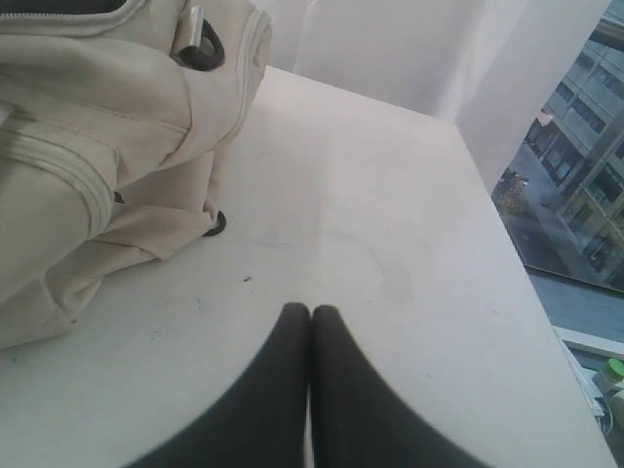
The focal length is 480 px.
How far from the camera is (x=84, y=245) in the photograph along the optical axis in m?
0.320

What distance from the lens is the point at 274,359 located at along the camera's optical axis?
0.088 metres

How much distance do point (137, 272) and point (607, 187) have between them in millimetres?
2371

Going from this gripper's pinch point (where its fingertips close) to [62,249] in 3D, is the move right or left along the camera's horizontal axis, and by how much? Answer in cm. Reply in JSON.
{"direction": "left", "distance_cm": 11.4}

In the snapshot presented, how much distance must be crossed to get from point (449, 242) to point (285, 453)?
0.432m

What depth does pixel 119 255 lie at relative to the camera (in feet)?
1.053

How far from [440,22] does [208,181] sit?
506 mm

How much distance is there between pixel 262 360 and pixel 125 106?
18.2cm

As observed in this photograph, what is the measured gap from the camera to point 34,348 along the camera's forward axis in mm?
270

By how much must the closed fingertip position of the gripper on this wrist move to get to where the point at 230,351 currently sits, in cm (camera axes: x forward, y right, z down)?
(18.2, -4.9, 5.5)

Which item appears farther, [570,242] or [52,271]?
[570,242]

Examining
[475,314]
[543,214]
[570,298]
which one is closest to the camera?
[475,314]

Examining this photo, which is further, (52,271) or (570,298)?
(570,298)

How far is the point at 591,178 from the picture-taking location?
7.504 ft

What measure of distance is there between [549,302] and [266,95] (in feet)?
5.354

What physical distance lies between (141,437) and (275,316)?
0.115 metres

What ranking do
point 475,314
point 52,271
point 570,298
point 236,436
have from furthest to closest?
1. point 570,298
2. point 475,314
3. point 52,271
4. point 236,436

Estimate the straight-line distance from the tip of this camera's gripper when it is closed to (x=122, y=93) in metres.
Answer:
0.166

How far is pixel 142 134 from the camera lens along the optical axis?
237 millimetres

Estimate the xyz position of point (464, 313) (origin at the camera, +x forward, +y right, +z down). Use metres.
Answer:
(0.394, 0.126, 0.082)

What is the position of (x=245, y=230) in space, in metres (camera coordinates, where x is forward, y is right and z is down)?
(0.398, -0.054, 0.014)

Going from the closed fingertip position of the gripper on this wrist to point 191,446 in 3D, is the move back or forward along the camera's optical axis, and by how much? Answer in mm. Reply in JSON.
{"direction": "back", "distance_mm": 59}

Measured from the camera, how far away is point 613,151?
2.181 metres

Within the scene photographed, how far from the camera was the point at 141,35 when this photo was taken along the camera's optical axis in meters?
0.274

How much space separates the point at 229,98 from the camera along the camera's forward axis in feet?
0.936

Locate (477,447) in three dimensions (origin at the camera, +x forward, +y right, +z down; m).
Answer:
(0.300, 0.103, 0.144)

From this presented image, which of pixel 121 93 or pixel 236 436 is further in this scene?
pixel 121 93
